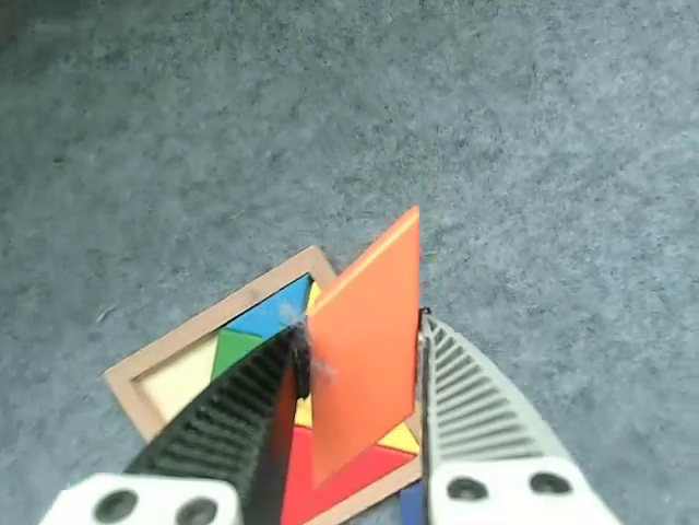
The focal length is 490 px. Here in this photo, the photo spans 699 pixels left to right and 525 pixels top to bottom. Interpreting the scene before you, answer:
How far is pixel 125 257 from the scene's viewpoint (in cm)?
24.1

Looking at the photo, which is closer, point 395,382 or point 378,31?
point 395,382

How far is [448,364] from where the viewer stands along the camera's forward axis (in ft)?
0.339

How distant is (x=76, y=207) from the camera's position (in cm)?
24.1

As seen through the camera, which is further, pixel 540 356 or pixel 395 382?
pixel 540 356

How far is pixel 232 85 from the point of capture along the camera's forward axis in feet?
0.776

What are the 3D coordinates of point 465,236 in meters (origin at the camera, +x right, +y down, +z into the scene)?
(0.056, -0.013, 0.236)

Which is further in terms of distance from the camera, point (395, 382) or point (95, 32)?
point (95, 32)

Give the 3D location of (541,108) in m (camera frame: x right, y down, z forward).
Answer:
(0.090, -0.072, 0.232)

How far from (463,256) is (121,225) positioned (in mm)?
166

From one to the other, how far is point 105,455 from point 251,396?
0.624 feet

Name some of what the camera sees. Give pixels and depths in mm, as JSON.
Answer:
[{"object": "square wooden tray", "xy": [197, 325], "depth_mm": 232}, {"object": "grey-blue carpeted table", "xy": [524, 131], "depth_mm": 233}]

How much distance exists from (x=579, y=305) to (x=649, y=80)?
110 millimetres

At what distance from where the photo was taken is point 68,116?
24.0 cm

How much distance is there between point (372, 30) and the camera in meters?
0.233

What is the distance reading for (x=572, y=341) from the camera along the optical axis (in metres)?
0.236

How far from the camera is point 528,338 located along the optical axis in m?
0.237

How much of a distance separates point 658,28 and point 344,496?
263mm
